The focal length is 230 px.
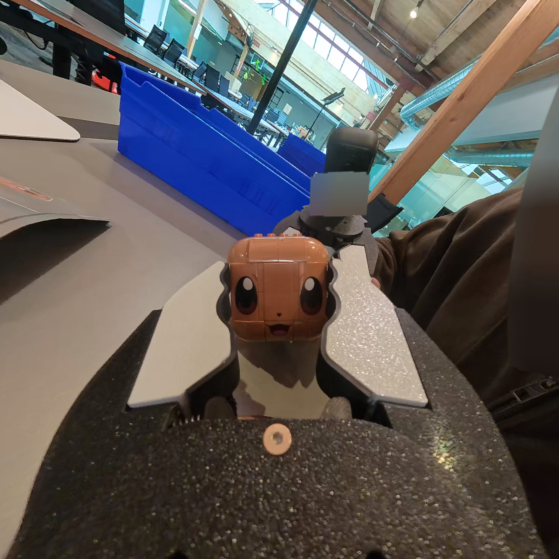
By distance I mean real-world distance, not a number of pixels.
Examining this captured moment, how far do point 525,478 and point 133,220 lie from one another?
420mm

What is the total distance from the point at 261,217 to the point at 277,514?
0.333 m

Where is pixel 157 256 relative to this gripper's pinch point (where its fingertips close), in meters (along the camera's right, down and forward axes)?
(-0.116, -0.012, 0.081)

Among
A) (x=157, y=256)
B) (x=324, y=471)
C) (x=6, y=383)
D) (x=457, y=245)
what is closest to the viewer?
(x=324, y=471)

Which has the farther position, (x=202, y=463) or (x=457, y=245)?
(x=457, y=245)

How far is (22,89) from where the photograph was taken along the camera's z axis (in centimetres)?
31.2

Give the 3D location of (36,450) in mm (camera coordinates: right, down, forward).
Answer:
(-104, 73, 100)

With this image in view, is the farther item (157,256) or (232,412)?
(157,256)

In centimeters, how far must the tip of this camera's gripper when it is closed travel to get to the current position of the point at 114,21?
351.7

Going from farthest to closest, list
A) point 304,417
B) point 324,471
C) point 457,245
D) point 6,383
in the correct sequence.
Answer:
point 457,245 > point 304,417 > point 6,383 > point 324,471

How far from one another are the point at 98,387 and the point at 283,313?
0.084m

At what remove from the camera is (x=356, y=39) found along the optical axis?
445.1 centimetres

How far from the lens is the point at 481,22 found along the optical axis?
312.7cm

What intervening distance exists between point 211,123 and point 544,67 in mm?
4813

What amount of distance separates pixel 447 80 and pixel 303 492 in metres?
5.329

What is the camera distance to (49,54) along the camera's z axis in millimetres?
2790

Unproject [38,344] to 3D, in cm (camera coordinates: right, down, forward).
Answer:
(-13.0, 3.5, 12.6)

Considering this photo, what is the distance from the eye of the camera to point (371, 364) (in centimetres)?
7.0

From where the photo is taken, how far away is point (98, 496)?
42 millimetres

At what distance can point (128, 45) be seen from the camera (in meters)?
1.886

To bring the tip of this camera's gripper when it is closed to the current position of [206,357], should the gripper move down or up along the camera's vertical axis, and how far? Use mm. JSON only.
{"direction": "down", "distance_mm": 34}

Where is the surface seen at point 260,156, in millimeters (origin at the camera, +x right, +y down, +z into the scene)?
(-41, -262, 498)

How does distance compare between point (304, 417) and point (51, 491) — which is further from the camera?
point (304, 417)

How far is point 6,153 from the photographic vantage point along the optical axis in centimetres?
21.4

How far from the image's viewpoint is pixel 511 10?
2766 millimetres

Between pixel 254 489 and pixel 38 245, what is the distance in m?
0.217

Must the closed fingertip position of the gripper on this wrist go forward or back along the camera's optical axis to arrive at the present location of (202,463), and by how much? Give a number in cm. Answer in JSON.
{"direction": "back", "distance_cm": 9.8}
